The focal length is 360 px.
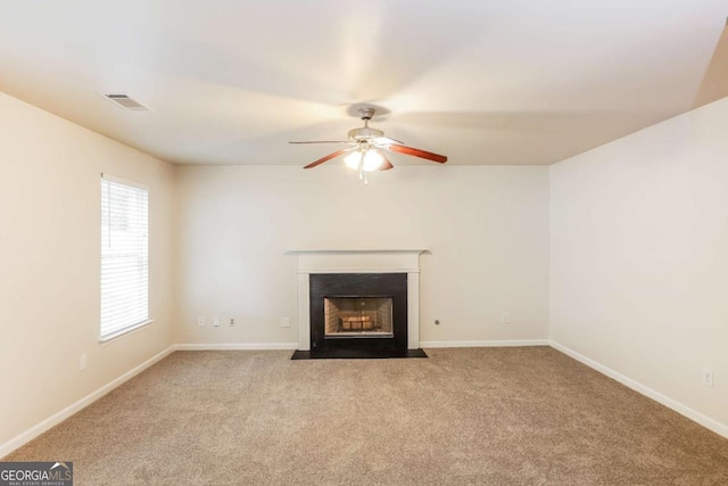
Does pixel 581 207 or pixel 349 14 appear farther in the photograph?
pixel 581 207

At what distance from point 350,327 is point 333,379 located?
1151 mm

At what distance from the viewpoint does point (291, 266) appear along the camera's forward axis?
4.62 meters

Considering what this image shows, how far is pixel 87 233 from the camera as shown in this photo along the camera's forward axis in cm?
309

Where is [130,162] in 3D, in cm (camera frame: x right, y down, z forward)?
(-242, -84, 368)

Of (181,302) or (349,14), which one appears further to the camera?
(181,302)

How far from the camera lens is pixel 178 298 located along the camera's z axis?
4.59m

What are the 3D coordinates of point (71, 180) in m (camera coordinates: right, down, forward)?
(-2.40, -0.51, 2.92)

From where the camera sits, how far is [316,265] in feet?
15.0

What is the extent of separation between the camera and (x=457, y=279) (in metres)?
4.71

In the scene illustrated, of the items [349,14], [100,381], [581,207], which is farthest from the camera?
[581,207]

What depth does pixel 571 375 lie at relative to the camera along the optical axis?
12.1 ft

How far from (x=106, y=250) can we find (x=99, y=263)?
16 cm

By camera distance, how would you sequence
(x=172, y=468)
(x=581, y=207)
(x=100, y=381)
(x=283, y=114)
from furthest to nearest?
1. (x=581, y=207)
2. (x=100, y=381)
3. (x=283, y=114)
4. (x=172, y=468)

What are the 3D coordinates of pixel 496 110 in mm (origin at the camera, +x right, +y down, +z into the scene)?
(994, -990, 2664)

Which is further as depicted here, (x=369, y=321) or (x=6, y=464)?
(x=369, y=321)

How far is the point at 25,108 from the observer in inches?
98.0

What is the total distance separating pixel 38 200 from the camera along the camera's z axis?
8.59 ft

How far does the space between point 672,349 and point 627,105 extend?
2034 mm

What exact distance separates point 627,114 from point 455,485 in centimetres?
294

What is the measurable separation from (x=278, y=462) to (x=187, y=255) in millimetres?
3143

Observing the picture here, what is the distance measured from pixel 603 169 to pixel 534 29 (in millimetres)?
2729

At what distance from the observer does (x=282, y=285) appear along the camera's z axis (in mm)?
4613
